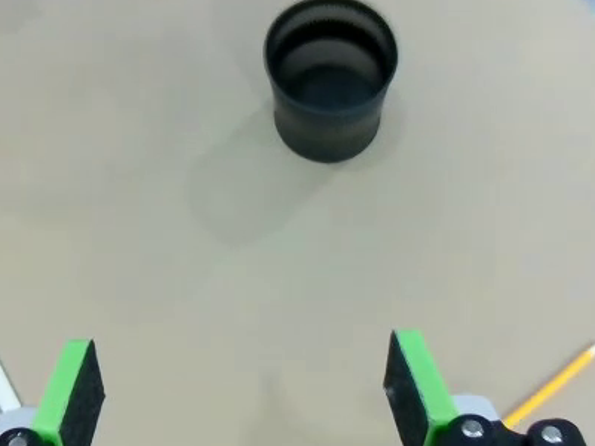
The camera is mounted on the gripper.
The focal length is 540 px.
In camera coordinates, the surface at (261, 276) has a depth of thirty-nine centimetres.
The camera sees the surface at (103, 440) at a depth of thirty-seven centimetres.
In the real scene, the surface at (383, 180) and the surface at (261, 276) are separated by eleven centimetres, point to point.
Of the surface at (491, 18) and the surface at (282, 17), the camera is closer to the surface at (282, 17).
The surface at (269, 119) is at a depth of forty-one centimetres.
